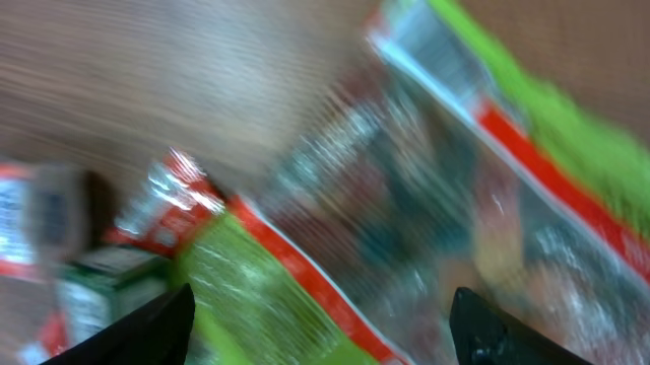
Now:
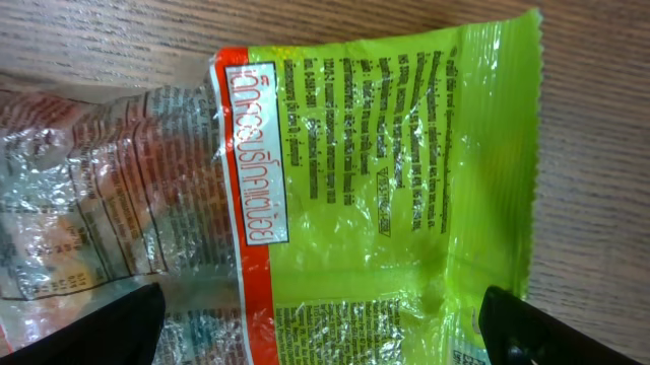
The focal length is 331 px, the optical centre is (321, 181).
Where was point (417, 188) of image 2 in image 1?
out of view
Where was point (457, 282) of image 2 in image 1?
out of view
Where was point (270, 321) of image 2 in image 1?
out of view
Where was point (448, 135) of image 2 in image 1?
out of view
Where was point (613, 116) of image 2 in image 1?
out of view
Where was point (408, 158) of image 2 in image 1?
out of view
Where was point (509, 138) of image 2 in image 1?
out of view
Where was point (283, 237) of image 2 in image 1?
out of view
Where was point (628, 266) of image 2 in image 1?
out of view
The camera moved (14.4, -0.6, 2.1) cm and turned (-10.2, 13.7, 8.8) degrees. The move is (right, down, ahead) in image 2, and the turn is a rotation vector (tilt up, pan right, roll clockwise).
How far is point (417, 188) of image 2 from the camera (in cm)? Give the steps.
Same point in image 1: out of view, so can't triangulate
Depth ≈ 9.6 cm
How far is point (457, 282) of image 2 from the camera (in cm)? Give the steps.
Same point in image 1: out of view, so can't triangulate
Depth ≈ 10.4 cm
